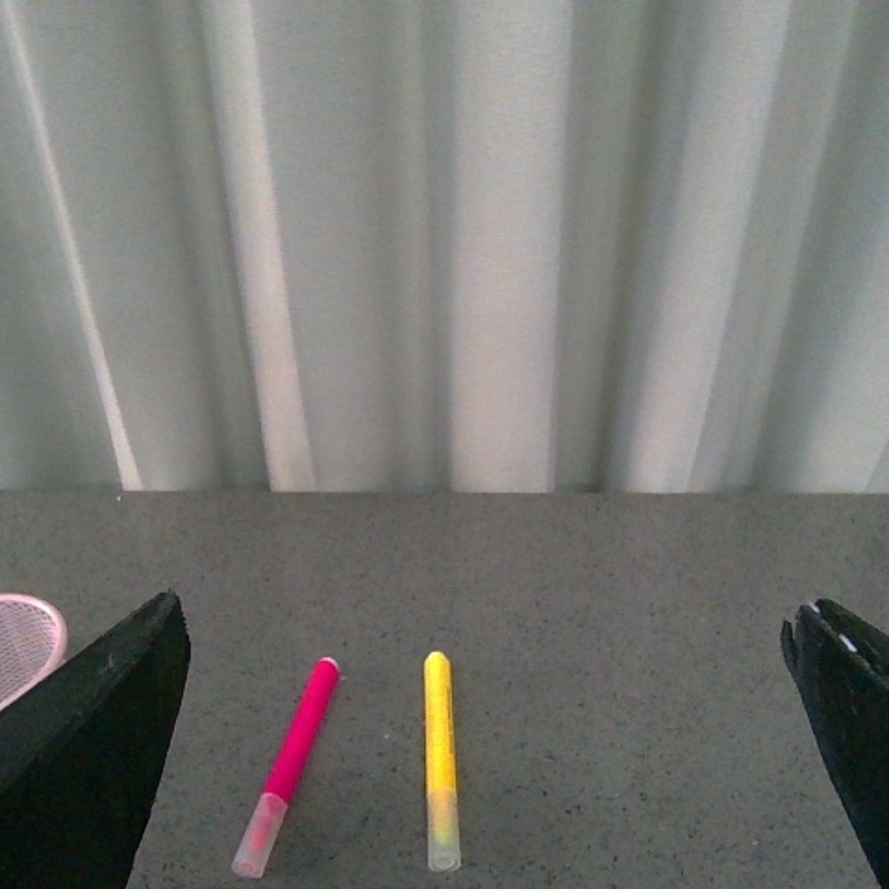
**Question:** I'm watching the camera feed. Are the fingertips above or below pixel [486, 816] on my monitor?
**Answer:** Above

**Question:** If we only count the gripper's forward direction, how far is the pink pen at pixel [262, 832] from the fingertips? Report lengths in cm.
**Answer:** 14.1 cm

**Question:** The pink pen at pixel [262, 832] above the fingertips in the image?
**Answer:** No

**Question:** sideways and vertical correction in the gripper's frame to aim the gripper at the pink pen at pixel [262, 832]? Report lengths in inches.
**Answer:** Left: 3.3 in, down: 10.6 in

